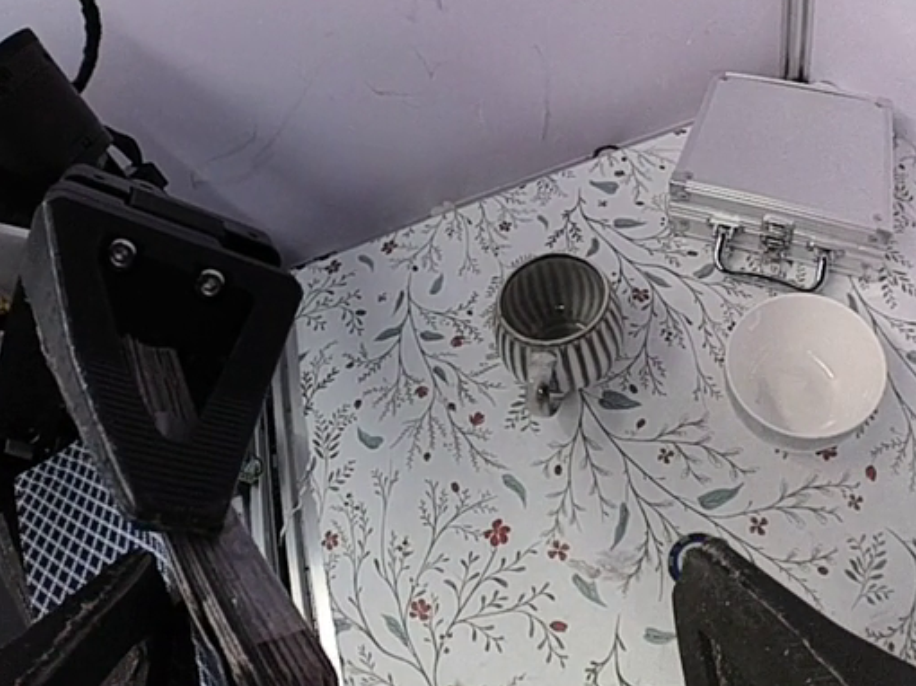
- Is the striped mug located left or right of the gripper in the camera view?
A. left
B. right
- B
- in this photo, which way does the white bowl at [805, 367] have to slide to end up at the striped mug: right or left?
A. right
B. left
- B
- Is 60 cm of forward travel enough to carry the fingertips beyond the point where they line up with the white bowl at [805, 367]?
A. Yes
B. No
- A
